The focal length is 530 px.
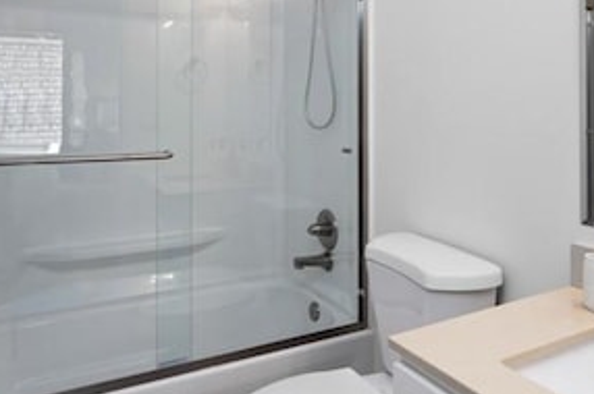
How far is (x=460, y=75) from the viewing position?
1531mm

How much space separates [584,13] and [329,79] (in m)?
1.08

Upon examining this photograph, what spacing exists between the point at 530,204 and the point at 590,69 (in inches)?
14.8

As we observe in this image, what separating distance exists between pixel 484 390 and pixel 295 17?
1659mm

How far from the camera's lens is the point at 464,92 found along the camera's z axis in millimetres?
1521

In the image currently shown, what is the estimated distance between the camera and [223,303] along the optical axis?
6.99 feet

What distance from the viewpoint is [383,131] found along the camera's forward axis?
1940 mm

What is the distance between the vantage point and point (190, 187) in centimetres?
211

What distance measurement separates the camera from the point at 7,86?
1.80 metres

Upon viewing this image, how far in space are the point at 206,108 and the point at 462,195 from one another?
104cm

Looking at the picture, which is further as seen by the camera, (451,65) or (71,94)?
(71,94)

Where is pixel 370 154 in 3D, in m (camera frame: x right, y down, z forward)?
(0.29, -0.17, 2.02)

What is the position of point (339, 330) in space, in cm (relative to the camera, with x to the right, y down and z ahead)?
(17, 49, 209)

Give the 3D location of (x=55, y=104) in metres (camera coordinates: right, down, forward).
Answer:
(-0.85, -0.34, 1.88)

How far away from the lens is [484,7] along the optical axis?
141 cm

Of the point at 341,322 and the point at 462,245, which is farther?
the point at 341,322

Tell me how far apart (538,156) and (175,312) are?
138 centimetres

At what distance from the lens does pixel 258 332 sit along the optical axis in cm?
204

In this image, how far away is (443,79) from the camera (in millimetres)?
1603

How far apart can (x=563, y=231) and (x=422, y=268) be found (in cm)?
37

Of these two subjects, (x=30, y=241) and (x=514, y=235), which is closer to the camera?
(x=514, y=235)
